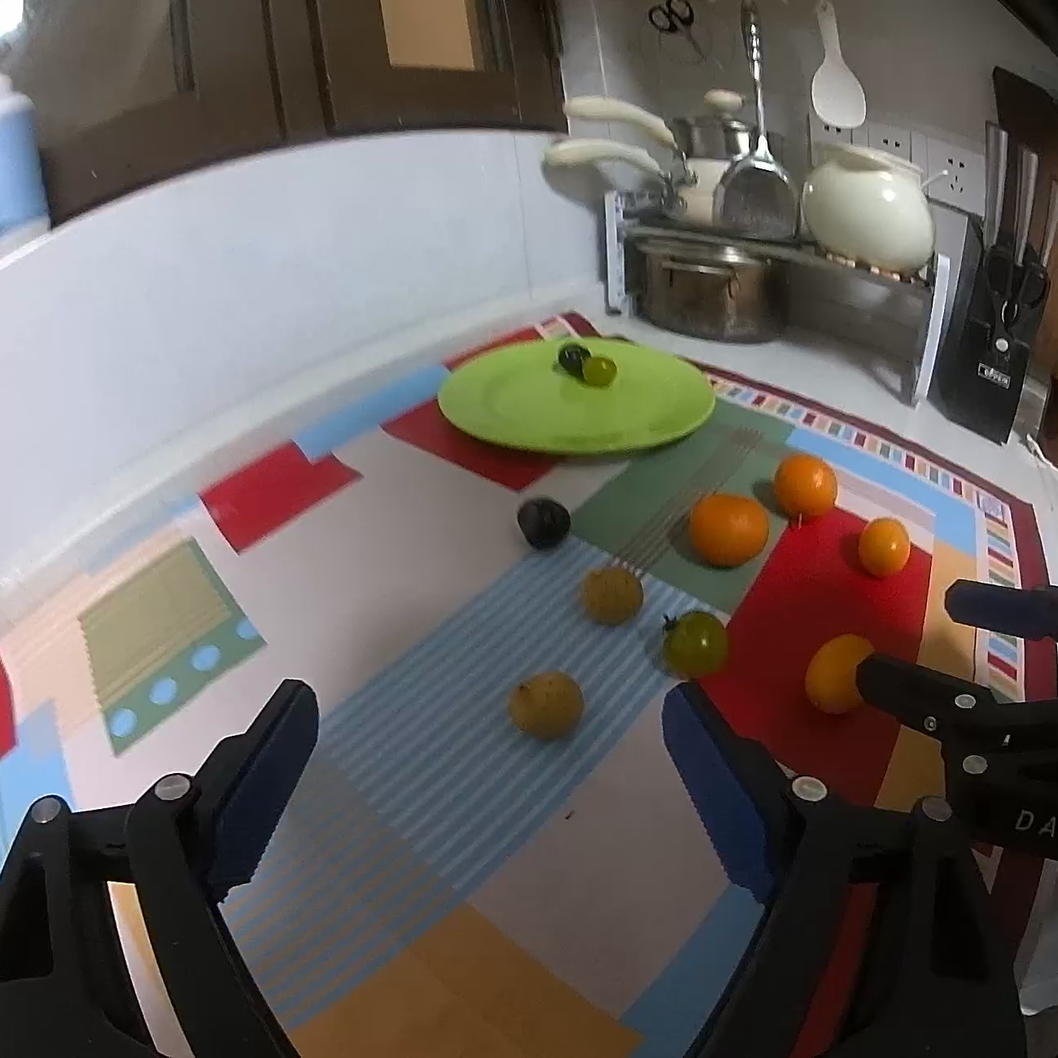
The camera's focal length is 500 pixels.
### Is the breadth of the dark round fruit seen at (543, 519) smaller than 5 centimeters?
yes

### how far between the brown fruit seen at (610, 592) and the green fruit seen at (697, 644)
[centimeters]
Around 4.5 centimeters.

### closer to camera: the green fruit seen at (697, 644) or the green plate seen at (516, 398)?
The green fruit is closer.

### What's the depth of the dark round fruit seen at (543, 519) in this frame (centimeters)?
Close to 25.6 centimeters.

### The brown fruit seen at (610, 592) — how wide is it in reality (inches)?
That'd be about 1.1 inches.

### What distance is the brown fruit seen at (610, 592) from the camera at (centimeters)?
Looks like 21.2 centimeters.

